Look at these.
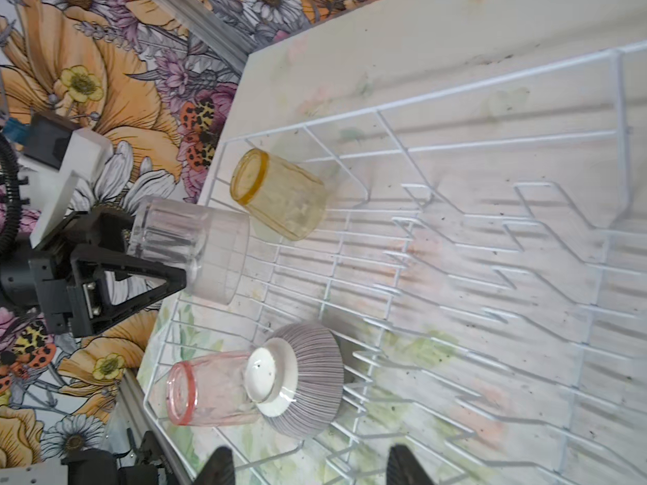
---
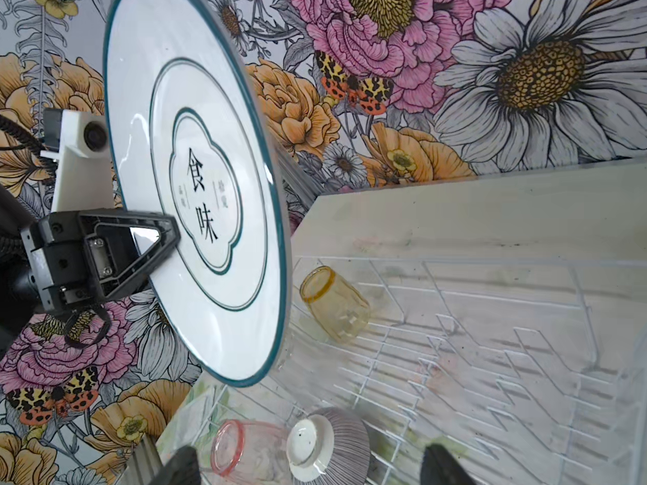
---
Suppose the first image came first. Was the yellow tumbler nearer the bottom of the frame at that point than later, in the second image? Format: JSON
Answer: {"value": "no"}
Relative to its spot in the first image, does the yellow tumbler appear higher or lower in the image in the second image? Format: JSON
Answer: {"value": "lower"}
